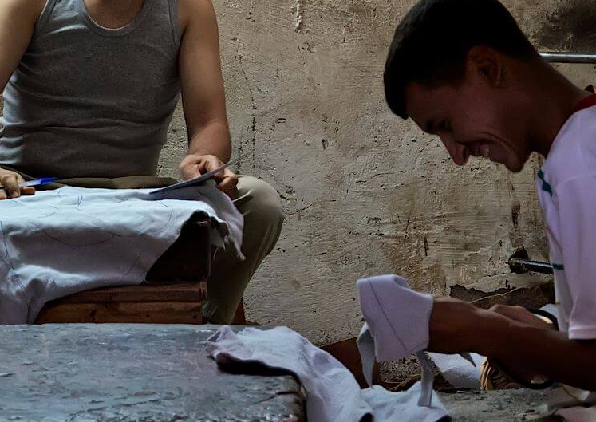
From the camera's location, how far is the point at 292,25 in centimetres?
389

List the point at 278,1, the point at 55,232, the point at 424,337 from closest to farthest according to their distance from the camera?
the point at 424,337 < the point at 55,232 < the point at 278,1

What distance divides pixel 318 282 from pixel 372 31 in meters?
0.83

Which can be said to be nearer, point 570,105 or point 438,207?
point 570,105

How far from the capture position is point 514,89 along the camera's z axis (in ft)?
5.83

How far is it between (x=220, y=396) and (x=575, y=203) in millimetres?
544

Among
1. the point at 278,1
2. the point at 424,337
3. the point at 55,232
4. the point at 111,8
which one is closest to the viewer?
the point at 424,337

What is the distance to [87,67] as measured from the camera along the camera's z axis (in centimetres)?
324

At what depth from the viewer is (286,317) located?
400 centimetres

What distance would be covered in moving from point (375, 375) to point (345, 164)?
69cm

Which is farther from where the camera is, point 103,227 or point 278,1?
point 278,1

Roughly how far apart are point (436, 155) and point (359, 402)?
2.22 meters

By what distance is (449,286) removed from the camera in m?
4.04

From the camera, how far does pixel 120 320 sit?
2.58 meters

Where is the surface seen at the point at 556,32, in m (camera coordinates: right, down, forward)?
(0.82, -0.57, 3.92)

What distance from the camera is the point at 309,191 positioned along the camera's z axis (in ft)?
13.0

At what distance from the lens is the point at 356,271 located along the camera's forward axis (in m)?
4.00

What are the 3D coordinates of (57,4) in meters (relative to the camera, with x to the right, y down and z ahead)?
(-0.65, -0.56, 3.24)

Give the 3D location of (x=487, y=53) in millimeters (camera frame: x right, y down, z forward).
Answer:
(271, -227, 1761)

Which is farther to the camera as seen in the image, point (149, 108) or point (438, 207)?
point (438, 207)

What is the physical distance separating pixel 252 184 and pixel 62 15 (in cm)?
69

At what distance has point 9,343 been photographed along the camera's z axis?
1930mm

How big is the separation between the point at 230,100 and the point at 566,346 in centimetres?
239
